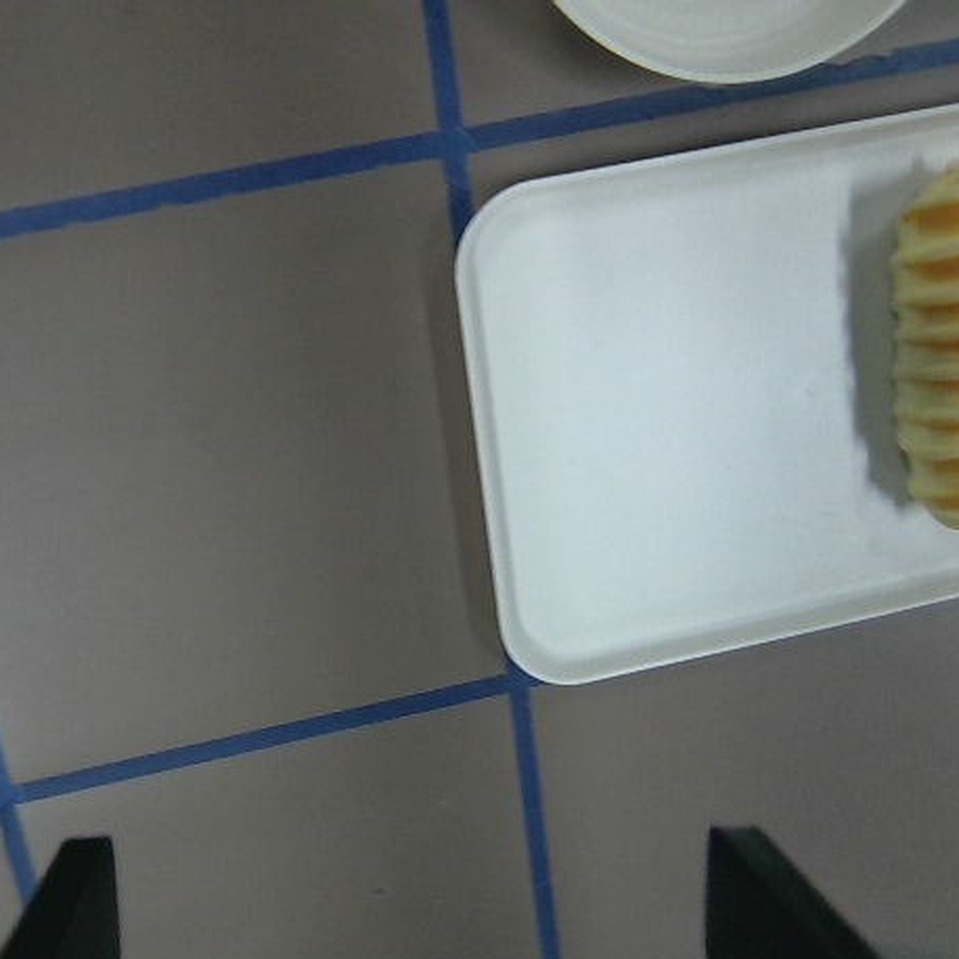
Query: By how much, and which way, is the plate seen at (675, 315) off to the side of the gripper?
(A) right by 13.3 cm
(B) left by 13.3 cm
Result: (A)
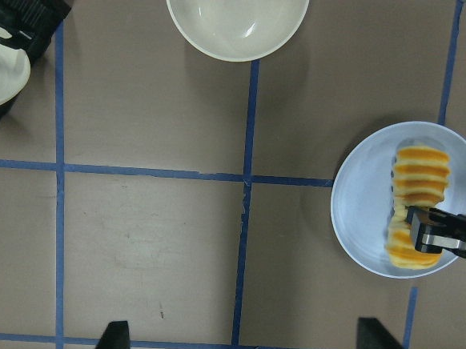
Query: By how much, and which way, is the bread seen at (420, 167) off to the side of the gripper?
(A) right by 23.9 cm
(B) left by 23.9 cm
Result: (A)
